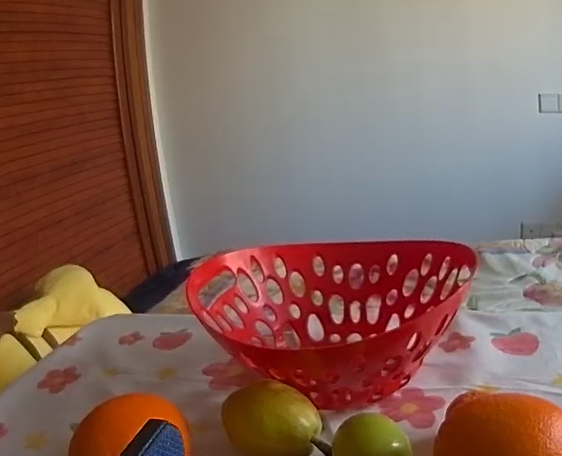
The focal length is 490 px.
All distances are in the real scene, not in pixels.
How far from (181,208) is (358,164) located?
0.971 meters

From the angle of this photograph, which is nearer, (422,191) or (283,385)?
(283,385)

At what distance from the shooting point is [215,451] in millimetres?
344

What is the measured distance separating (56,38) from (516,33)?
1.755 meters

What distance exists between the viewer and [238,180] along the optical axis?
2430 millimetres

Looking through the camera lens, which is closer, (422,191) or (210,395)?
(210,395)

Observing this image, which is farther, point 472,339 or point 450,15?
point 450,15

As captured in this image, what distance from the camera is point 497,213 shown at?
6.784 feet

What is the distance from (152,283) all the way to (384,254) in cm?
109.4

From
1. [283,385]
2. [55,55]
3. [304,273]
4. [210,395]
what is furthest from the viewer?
[55,55]

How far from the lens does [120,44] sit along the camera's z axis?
4.469ft

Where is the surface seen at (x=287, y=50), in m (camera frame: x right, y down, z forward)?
(0.002, -0.818, 2.171)

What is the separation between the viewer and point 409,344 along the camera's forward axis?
32.4 cm

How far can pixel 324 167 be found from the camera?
2.272 metres

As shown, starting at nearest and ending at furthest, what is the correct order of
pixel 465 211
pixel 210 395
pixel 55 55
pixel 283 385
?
1. pixel 283 385
2. pixel 210 395
3. pixel 55 55
4. pixel 465 211

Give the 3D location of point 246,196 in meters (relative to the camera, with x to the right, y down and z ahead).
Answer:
(-0.172, -0.155, 2.443)

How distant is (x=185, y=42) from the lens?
2.318 metres

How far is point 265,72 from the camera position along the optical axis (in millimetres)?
2233

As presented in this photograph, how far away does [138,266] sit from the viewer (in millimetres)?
1463

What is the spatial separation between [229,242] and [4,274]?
1634mm

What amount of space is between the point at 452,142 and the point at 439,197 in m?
0.261

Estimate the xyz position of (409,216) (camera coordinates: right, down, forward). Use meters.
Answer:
(0.587, -0.059, 2.208)

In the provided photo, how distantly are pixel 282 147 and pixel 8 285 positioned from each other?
5.106ft
